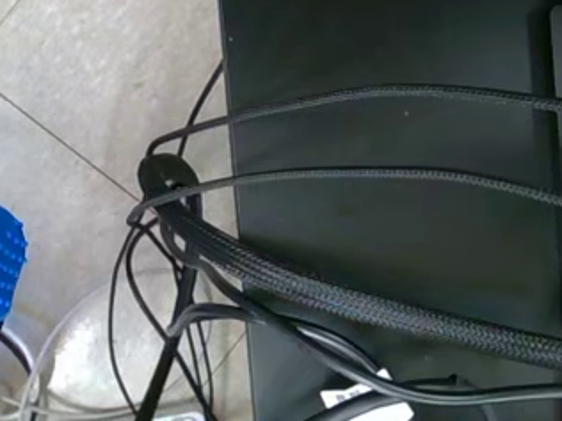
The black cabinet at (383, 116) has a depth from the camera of 0.348 metres.
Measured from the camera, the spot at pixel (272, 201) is 0.344 metres away.
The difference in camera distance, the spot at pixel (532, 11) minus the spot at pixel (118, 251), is -0.474 metres.
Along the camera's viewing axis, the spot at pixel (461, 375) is 0.356 metres out.
